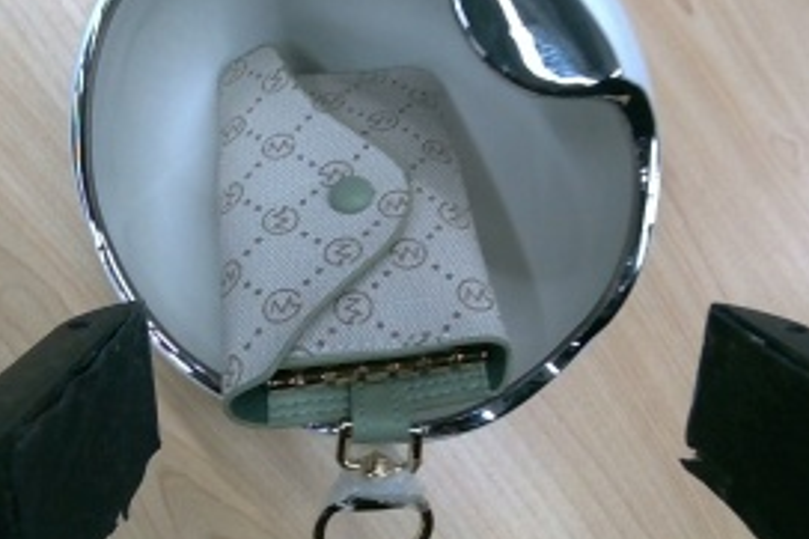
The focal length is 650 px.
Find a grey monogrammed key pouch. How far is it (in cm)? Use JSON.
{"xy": [367, 343], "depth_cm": 13.5}
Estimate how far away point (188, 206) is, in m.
0.172
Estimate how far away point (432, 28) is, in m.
0.183
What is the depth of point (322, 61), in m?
0.196
